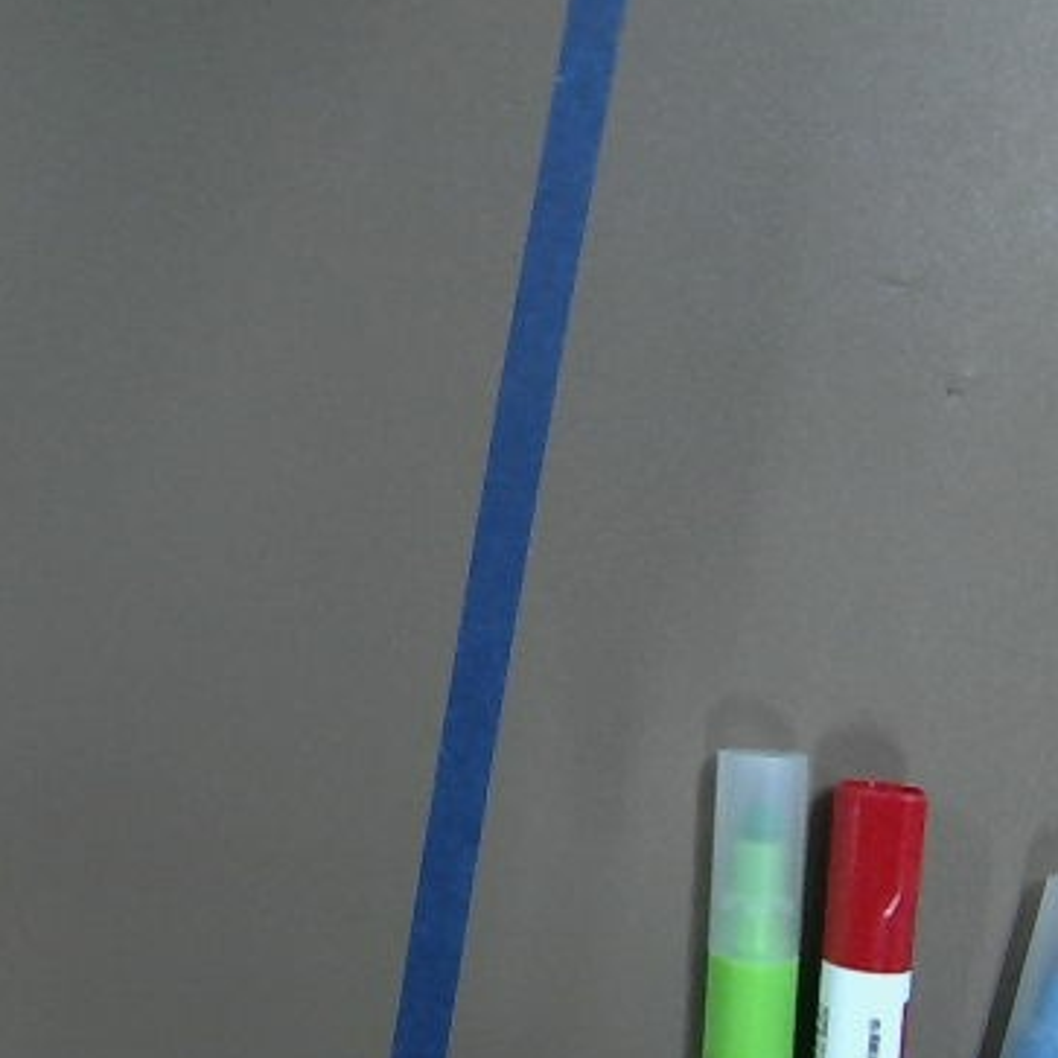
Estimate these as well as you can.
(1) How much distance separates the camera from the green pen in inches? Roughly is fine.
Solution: 9
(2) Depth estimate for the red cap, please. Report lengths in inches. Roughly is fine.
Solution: 9
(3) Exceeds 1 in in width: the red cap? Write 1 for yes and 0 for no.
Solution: 0
